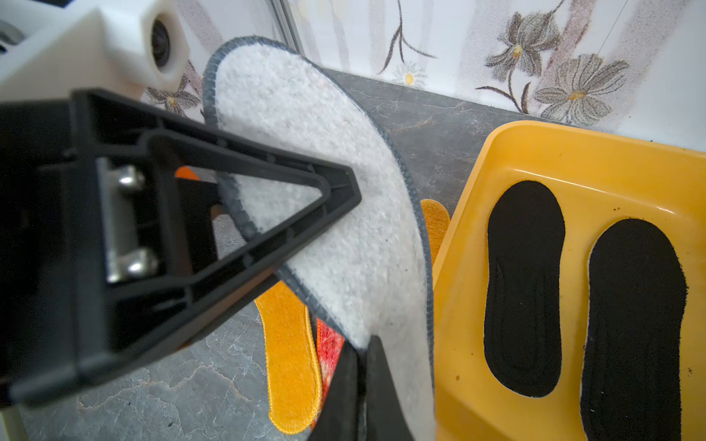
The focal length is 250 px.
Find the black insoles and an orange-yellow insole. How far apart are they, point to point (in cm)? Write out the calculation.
Black insoles: at (523, 286), depth ≈ 26.2 cm
Orange-yellow insole: at (290, 362), depth ≈ 27.4 cm
Gap across the image ≈ 26.2 cm
Depth gap = 27.4 - 26.2 = 1.2 cm
Distance = √(gap across the image² + depth gap²) = √(26.2² + 1.2²) = 26.2 cm
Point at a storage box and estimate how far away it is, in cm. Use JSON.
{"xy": [534, 137], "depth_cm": 30.6}
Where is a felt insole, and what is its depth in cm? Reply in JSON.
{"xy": [382, 213], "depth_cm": 11.0}
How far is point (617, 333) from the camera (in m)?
0.23
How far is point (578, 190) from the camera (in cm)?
31.3
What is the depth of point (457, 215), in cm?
25.3
